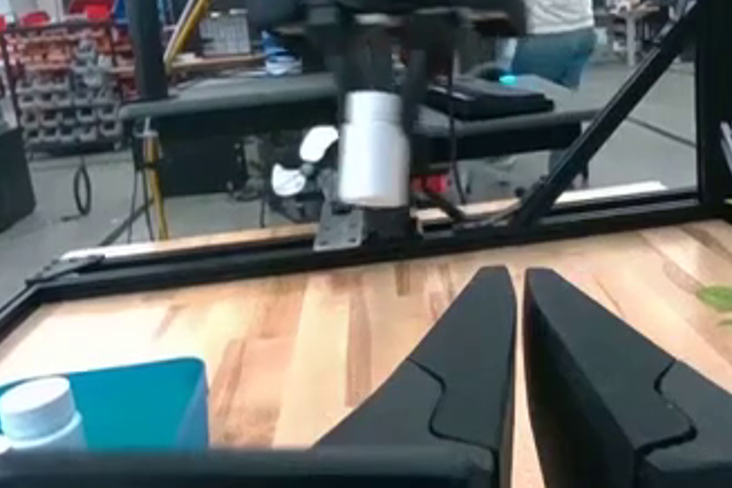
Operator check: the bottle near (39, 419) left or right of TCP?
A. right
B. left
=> B.
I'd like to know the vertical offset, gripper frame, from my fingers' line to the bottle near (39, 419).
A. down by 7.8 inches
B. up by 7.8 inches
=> A.
